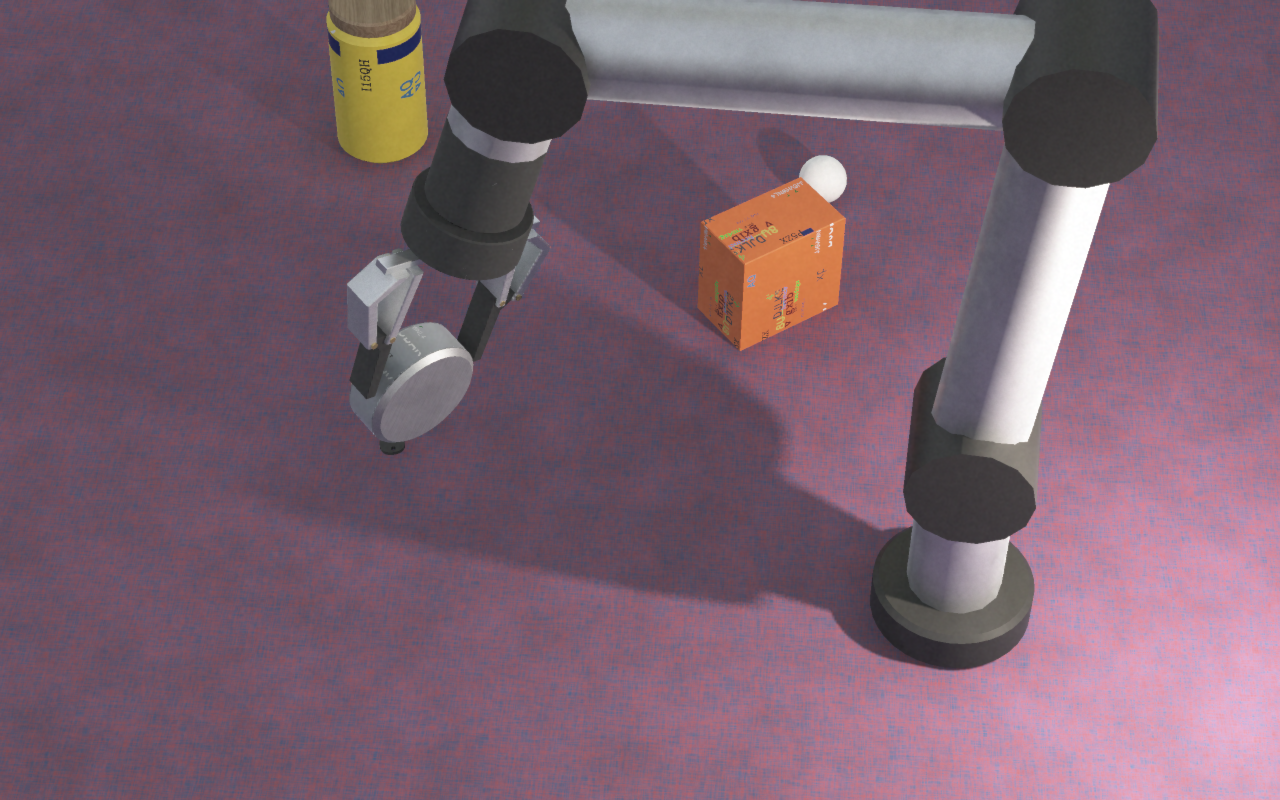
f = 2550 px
<question>how far away is the spot at pixel (683, 42) from the camera in this shot
(Unit: m) Just the number.</question>
<answer>1.49</answer>
<question>Depth estimate for the spot at pixel (1070, 46), please. (Unit: m) Just the number.</question>
<answer>1.42</answer>
<question>Next, the distance between the can at pixel (416, 384) and the ball at pixel (825, 176). (Unit: m) Just the number.</question>
<answer>0.52</answer>
<question>In this picture, how far from the camera is the jar at pixel (378, 78) in m? Just the number.</question>
<answer>2.08</answer>
<question>Check if the can at pixel (416, 384) is closer to camera than the ball at pixel (825, 176).</question>
<answer>yes</answer>
